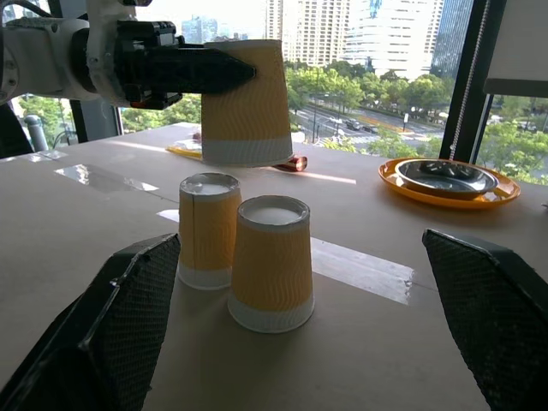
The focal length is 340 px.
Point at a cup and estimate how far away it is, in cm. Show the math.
Location: (271, 299)
Endpoints: (271, 195), (271, 332)
Size in the image = 332 - 195 = 137 px
True size ~ 10.3 cm
Distance from the camera = focal length * true size / size in the image = 340 * 10.3 / 137 = 25.6 cm
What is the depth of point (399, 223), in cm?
43.0
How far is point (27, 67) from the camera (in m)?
0.258
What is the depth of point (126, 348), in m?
0.066
